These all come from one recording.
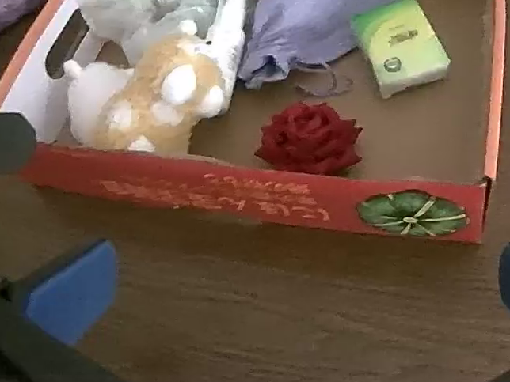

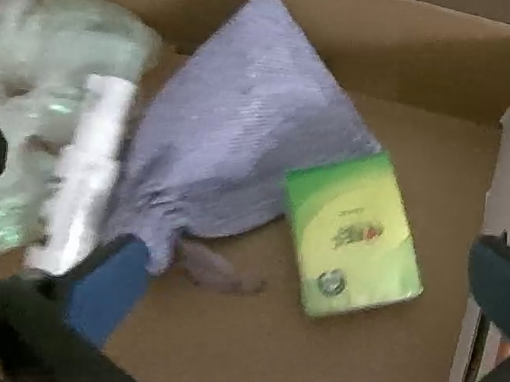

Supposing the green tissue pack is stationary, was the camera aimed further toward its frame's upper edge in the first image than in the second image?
no
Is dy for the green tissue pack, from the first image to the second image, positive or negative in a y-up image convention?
negative
